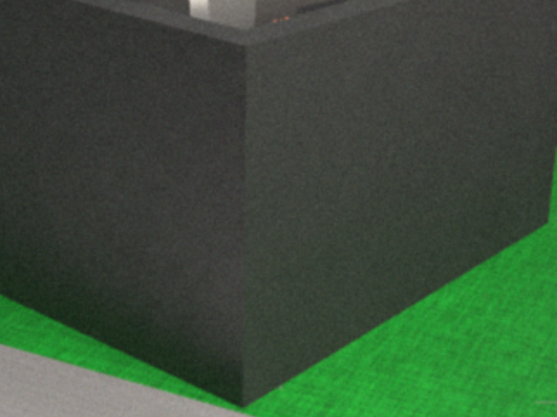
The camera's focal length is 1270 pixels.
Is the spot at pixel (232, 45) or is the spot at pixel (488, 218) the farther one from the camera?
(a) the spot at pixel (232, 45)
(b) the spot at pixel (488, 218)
(b)
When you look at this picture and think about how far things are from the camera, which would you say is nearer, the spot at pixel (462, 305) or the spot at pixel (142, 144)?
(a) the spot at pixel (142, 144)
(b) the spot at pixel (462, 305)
(a)
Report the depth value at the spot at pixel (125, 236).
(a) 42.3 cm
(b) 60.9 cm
(a)
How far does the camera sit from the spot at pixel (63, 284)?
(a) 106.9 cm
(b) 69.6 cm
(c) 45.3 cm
(c)
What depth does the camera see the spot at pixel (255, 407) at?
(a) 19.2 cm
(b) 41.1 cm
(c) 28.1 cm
(b)
